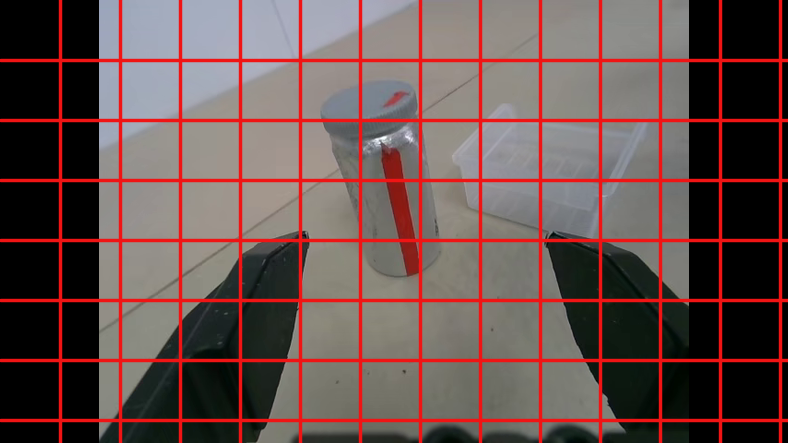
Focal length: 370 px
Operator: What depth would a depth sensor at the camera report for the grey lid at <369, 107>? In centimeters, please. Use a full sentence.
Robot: The grey lid at <369, 107> is at a depth of 18.8 cm.
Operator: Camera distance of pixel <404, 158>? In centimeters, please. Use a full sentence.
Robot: The camera sees pixel <404, 158> at a depth of 19.7 cm.
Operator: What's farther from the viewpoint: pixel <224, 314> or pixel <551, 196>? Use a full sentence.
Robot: Between pixel <224, 314> and pixel <551, 196>, the object deeper in the scene is pixel <551, 196>.
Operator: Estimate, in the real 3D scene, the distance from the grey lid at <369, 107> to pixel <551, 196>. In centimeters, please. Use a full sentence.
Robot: The segment joining the grey lid at <369, 107> and pixel <551, 196> has a length of 12.7 cm.
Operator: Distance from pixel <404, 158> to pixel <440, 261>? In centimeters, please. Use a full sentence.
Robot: In the real scene, pixel <440, 261> and pixel <404, 158> are separated by 8.5 cm, point to point.
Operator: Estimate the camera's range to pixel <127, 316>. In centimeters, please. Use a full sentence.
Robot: Pixel <127, 316> has a depth from the camera of 27.0 cm.
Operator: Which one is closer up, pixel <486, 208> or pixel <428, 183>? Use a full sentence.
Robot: Depth-wise, of pixel <486, 208> and pixel <428, 183>, the nearer is pixel <428, 183>.
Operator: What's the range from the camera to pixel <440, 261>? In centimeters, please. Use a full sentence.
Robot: Pixel <440, 261> sits 25.0 cm from the camera.
